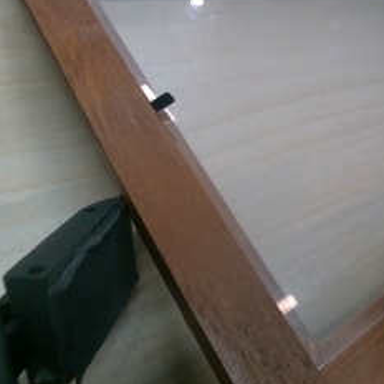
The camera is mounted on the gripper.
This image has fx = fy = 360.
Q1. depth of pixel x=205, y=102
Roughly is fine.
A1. Around 15 cm.

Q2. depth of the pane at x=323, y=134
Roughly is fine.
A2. Around 16 cm.

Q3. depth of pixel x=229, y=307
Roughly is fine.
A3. Around 7 cm.

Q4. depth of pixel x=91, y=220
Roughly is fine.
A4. Around 8 cm.

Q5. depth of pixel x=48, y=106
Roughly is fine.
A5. Around 13 cm.

